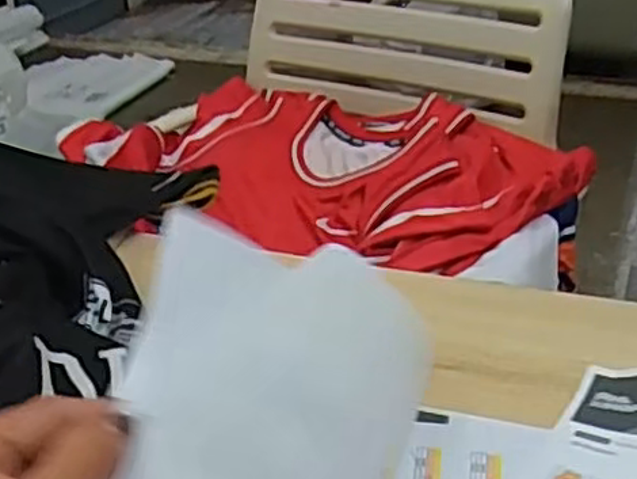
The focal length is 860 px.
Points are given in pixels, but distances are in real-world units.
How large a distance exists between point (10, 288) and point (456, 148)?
51.6 cm

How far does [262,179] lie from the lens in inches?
40.40

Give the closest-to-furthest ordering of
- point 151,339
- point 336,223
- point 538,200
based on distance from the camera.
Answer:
point 151,339, point 538,200, point 336,223

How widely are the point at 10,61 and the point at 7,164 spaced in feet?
4.717

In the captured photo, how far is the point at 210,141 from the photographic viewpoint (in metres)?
1.119

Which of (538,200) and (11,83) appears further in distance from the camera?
(11,83)

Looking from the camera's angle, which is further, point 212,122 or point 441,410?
point 212,122

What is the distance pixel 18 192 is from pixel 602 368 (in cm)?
45.2

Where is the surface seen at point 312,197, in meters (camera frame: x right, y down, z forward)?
(-0.007, -0.047, 0.970)

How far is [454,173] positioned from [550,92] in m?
0.153

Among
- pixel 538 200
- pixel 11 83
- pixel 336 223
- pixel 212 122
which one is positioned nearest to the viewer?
pixel 538 200

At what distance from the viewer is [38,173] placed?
72.1 cm

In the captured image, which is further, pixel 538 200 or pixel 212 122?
pixel 212 122

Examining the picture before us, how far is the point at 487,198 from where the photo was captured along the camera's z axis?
88.6cm

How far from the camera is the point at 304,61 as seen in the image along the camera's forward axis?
1149 mm

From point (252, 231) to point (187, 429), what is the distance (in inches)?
24.66

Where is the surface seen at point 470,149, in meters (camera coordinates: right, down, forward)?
(0.168, -0.099, 0.950)

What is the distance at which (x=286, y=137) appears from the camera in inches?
42.51

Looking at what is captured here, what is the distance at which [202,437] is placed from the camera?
0.342 metres

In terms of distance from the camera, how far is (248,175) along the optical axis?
1.039m

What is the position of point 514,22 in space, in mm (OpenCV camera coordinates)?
(222, -246, 978)

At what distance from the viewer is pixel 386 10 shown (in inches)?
42.80
